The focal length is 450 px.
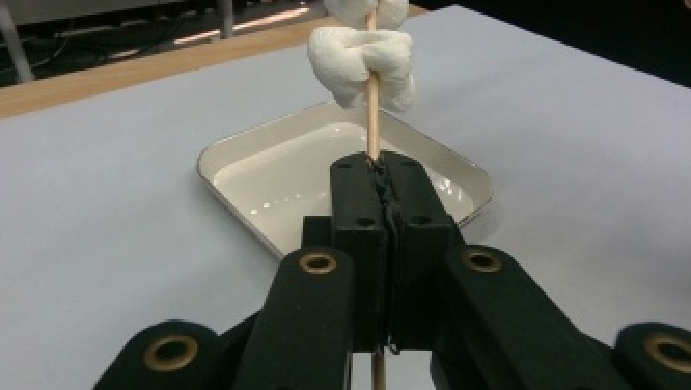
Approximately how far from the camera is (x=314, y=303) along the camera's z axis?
0.213 feet

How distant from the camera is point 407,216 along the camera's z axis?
0.272 ft

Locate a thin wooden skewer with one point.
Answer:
(370, 123)

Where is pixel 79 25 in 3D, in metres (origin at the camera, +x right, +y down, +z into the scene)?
(-1.131, -0.720, 1.841)

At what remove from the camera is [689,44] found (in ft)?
2.242

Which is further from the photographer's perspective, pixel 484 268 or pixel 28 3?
pixel 28 3

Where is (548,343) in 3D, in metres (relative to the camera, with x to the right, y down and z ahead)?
(0.025, 0.019, 0.058)

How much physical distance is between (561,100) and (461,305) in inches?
16.62

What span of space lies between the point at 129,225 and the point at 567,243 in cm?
26.4

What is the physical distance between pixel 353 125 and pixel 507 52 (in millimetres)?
255

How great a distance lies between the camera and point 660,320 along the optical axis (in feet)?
0.800

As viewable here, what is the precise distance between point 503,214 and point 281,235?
14.5 centimetres

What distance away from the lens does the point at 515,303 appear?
6.5 cm

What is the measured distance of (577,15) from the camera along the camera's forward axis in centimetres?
83.5

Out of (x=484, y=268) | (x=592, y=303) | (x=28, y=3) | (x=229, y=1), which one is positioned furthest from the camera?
(x=229, y=1)

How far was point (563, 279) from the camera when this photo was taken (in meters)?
0.260

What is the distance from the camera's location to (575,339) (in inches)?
2.31

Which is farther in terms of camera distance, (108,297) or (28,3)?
(28,3)
